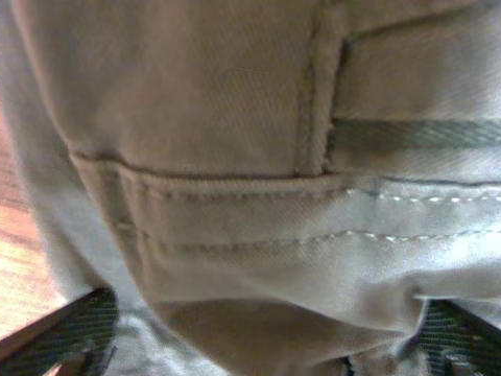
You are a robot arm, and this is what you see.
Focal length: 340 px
[INFO] the grey cloth seen at (275,251) left-right offset from the jaws: right 2 millimeters
[INFO] the grey cloth seen at (275,251) vertical displacement from end effector boresight, wrist camera: up 29 millimeters
